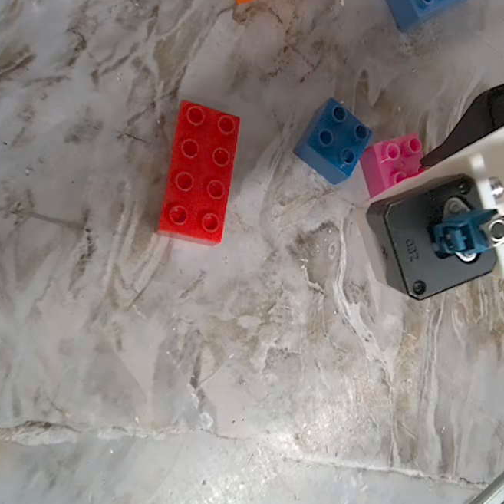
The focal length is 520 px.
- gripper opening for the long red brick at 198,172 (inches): 1.2
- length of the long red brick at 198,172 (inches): 2.6
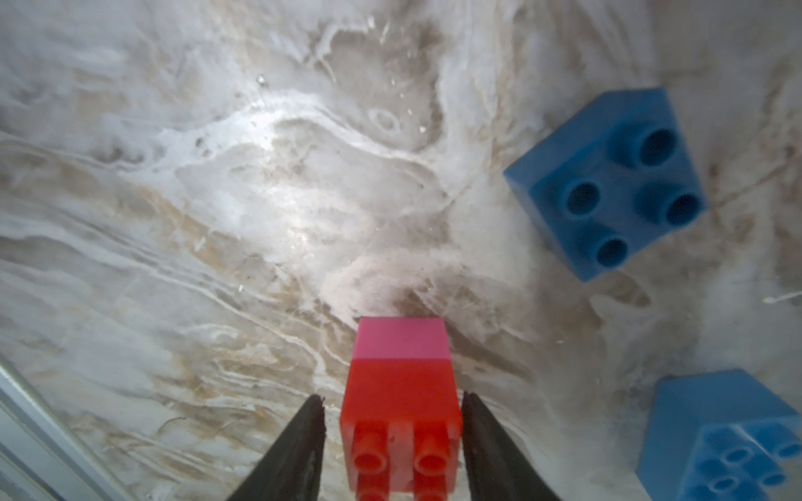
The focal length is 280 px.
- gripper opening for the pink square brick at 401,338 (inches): 0.6
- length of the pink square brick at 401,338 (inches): 1.2
